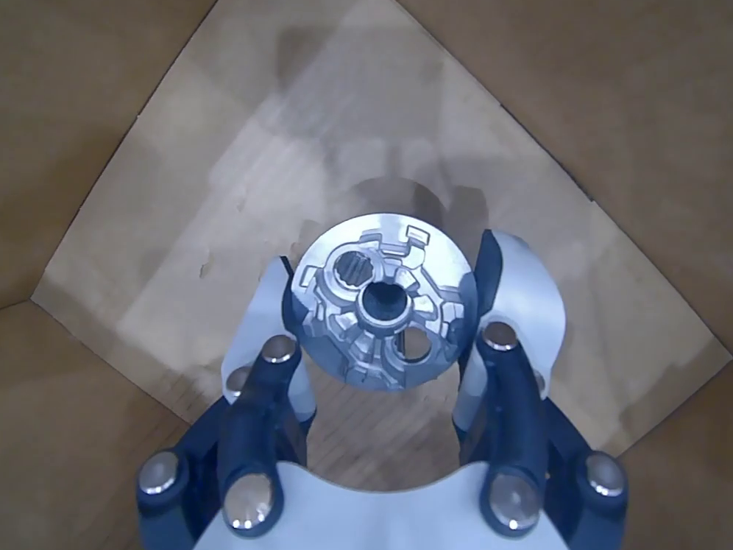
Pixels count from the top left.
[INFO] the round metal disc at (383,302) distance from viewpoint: 4.1in
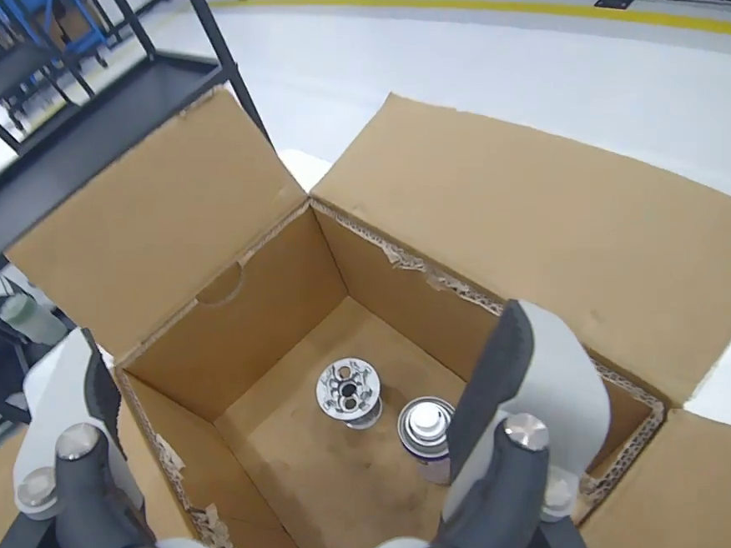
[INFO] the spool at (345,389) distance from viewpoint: 14.7in
